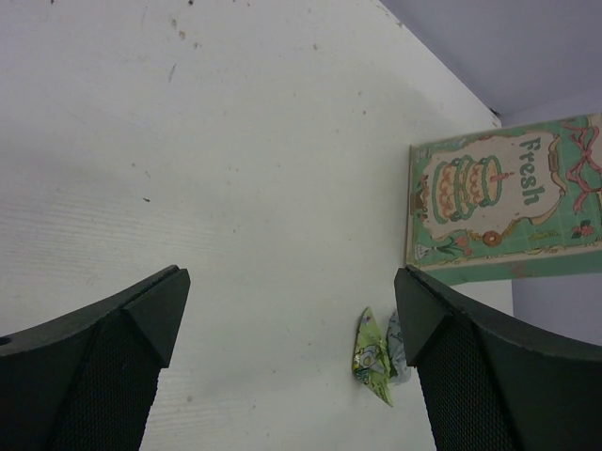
The physical length of the green packet located at column 371, row 366 comes to roughly 9.3 centimeters.
The green packet located at column 371, row 366 is roughly 3.8 centimeters across.
The green packet located at column 371, row 366 appears at a camera distance of 41.5 centimeters.
